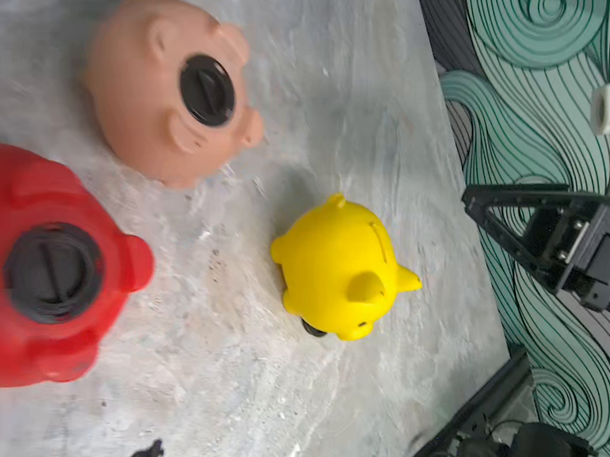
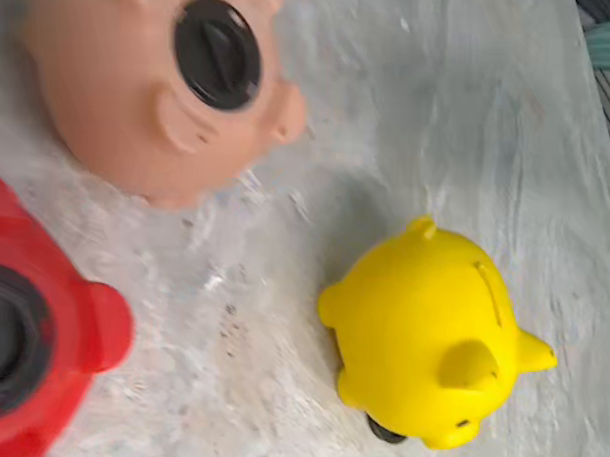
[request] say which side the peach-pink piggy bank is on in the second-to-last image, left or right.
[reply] Left.
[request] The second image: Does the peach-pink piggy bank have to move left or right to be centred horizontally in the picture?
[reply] Right.
